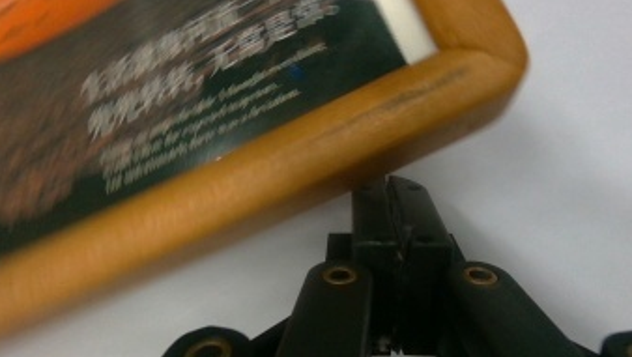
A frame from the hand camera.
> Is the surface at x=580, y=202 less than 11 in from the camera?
Yes
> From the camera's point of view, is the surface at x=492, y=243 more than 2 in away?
Yes
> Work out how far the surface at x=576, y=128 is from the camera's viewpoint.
About 5.2 in
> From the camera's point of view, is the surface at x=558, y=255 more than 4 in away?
Yes
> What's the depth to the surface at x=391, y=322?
About 3.1 in
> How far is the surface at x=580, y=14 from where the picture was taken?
About 5.7 in
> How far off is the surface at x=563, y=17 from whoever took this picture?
About 5.7 in
